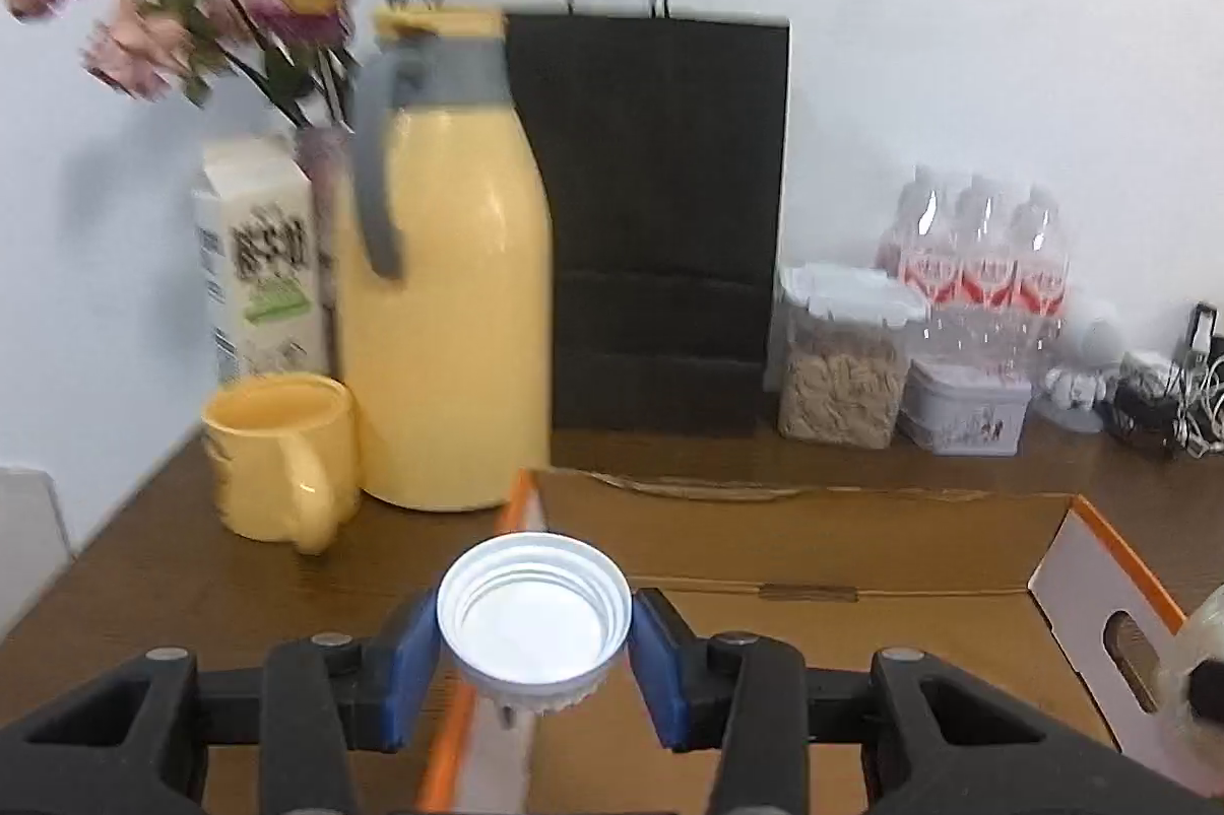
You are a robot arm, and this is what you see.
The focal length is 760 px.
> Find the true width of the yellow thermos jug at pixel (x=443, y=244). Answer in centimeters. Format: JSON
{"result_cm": 13.5}
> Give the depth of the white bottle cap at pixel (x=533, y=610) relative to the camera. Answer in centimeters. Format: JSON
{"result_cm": 14.7}
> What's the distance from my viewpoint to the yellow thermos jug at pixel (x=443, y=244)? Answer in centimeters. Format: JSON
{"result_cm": 42.7}
